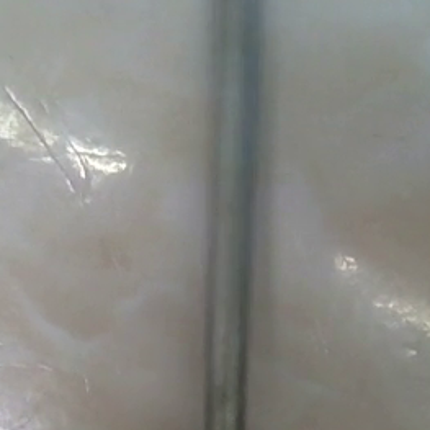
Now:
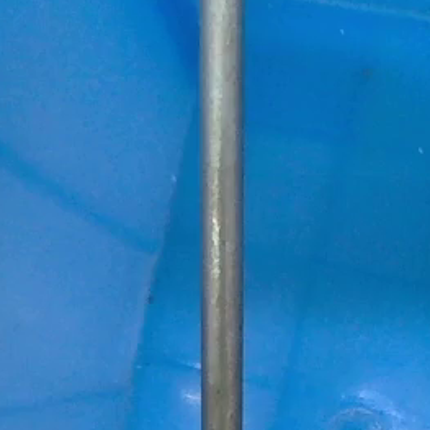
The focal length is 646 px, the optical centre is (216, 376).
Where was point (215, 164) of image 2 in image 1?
moved
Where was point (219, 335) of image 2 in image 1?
moved
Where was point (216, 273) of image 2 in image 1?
moved
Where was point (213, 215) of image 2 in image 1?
moved
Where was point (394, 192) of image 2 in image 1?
out of view
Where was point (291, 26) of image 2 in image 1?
out of view
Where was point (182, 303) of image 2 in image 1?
out of view
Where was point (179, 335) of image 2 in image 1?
out of view
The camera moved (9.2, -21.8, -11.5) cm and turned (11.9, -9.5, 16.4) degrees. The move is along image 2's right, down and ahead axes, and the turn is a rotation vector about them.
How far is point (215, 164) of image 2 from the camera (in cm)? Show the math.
In image 1: it moved, so can't triangulate
Depth by eye: about 7.8 cm
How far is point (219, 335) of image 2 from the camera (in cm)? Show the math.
In image 1: it moved, so can't triangulate
Depth by eye: about 8.2 cm
